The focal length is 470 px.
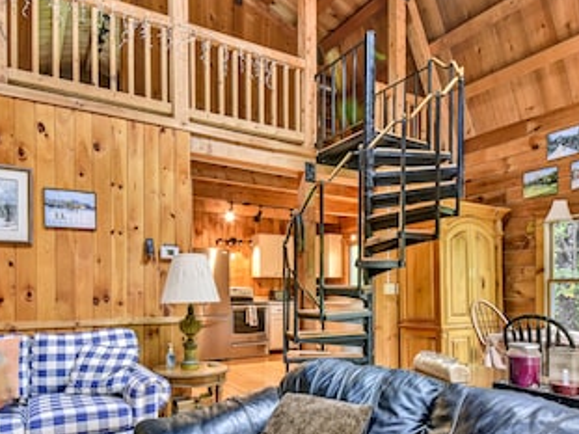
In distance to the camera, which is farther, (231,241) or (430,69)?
(231,241)

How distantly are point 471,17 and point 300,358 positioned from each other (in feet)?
13.4

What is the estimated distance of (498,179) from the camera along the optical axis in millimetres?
5452

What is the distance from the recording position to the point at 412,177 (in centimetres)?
409

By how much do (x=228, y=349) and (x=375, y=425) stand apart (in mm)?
5252

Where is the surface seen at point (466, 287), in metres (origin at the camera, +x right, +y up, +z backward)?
(1.76, -0.74, -4.74)

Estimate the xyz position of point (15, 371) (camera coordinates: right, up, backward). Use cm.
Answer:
(-167, -95, -269)

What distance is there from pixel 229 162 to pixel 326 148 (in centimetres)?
96

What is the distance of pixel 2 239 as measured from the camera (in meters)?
3.29

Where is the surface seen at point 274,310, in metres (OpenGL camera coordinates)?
(-0.25, -1.48, -7.16)

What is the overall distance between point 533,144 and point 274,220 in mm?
4240

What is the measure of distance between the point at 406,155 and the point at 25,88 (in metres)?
2.97

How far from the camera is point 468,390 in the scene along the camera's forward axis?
141 centimetres

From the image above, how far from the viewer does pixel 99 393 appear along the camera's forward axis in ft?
9.46

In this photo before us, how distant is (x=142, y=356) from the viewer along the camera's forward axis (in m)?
3.72

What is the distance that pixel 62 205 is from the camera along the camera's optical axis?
11.6 feet

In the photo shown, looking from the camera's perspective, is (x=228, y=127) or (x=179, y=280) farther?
(x=228, y=127)

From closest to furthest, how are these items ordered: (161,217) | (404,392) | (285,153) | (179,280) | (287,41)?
(404,392)
(179,280)
(161,217)
(285,153)
(287,41)

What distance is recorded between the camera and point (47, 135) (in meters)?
3.57

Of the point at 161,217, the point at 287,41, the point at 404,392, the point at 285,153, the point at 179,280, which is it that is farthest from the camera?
the point at 287,41

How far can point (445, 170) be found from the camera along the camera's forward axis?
162 inches

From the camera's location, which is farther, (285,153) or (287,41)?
(287,41)

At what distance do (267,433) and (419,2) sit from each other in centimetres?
537
